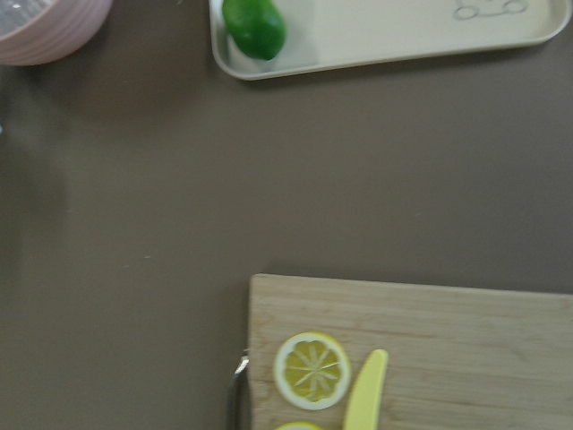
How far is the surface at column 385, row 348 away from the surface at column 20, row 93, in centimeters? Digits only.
43
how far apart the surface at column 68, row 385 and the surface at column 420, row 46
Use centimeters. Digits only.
43
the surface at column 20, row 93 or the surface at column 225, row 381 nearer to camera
surface at column 225, row 381
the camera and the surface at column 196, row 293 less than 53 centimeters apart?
yes
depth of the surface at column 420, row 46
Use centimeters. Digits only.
37
